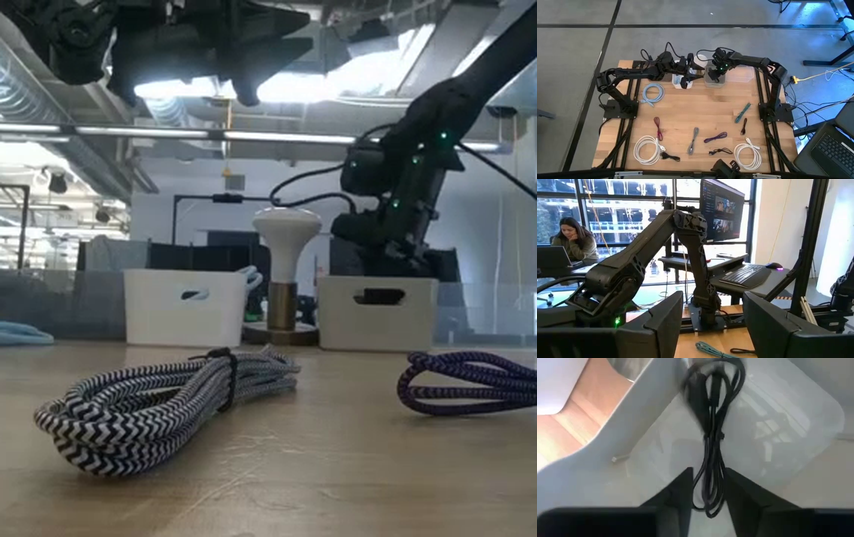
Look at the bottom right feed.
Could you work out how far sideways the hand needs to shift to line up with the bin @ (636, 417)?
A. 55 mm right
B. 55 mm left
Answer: B
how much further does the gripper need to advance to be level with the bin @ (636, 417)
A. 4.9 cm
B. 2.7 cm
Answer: B
